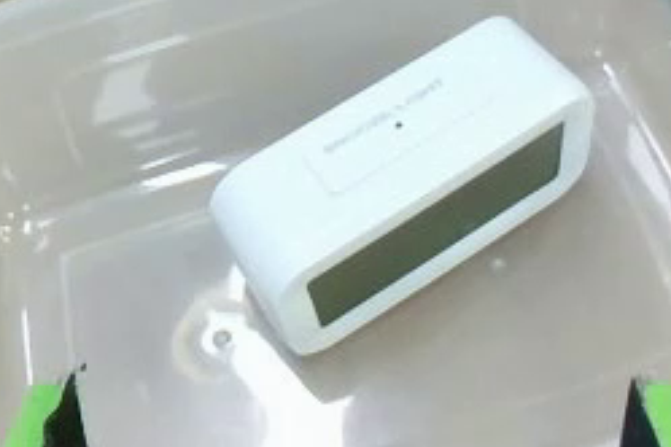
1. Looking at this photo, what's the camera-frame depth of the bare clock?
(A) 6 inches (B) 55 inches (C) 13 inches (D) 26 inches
C
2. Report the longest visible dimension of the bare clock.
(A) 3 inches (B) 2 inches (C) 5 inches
C
